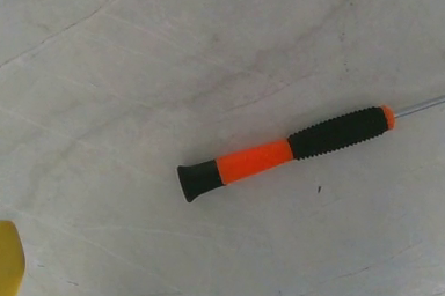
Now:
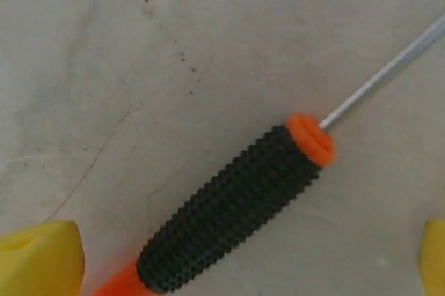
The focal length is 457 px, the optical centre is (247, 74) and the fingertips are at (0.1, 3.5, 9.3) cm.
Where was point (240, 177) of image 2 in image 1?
[353, 119]
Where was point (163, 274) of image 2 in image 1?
[298, 149]
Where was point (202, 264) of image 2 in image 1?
[316, 151]
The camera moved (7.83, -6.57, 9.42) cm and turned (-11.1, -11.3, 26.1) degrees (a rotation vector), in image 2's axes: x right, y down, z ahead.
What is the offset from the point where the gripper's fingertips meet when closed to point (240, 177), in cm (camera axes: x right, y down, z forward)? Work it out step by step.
In image 1: (353, 119)
Lens distortion: small
With the camera's turn undone = (353, 119) rotated by (11.1, 11.3, -26.1) degrees = (442, -44)
Shift in y = -44 − 177 = -221 px
Pixels from centre = -44 − 74 = -118 px
Depth = (focal length × move down − pixels from centre × move ahead) / shift = (457 × (-6.57) − (-118) × 9.42) / (-221) = (-3002.49 − (-1111.56)) / (-221) = -1890.93 / (-221) = 8.6 cm
Right of the camera = (x − centre x) × depth / focal length = (240 − 247) × 8.6 / 457 = -0.1 cm
Down from the camera = (y − centre y) × depth / focal length = (177 − 74) × 8.6 / 457 = 1.9 cm
Offset = (right, down, depth) − fingertips = (-0.1, 1.9, 8.6) − (0.1, 3.5, 9.3) = (-0.2, -1.6, -0.7) cm
Between the fingers? maybe
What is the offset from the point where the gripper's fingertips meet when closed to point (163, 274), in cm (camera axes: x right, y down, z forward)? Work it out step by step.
In image 1: (298, 149)
Lens distortion: small
With the camera's turn undone = (298, 149) rotated by (11.1, 11.3, -26.1) degrees = (398, 12)
Shift in y = 12 − 274 = -262 px
Pixels from centre = 12 − 74 = -62 px
Depth = (focal length × move down − pixels from centre × move ahead) / shift = (457 × (-6.57) − (-62) × 9.42) / (-262) = (-3002.49 − (-584.04)) / (-262) = -2418.45 / (-262) = 9.2 cm
Right of the camera = (x − centre x) × depth / focal length = (163 − 247) × 9.2 / 457 = -1.7 cm
Down from the camera = (y − centre y) × depth / focal length = (274 − 74) × 9.2 / 457 = 4.0 cm
Offset = (right, down, depth) − fingertips = (-1.7, 4.0, 9.2) − (0.1, 3.5, 9.3) = (-1.8, 0.5, -0.1) cm
Between the fingers? yes
